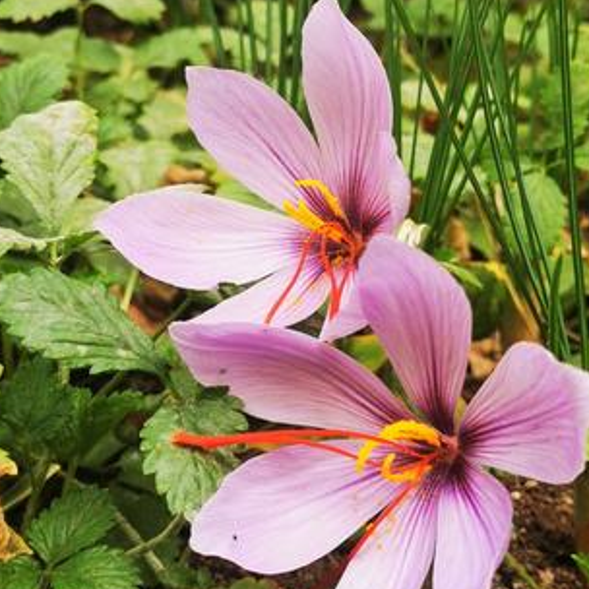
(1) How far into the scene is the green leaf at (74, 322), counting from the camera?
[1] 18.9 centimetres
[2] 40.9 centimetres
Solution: [1] 18.9 centimetres
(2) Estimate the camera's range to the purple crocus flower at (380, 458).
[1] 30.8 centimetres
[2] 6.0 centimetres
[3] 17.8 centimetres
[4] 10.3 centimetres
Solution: [3] 17.8 centimetres
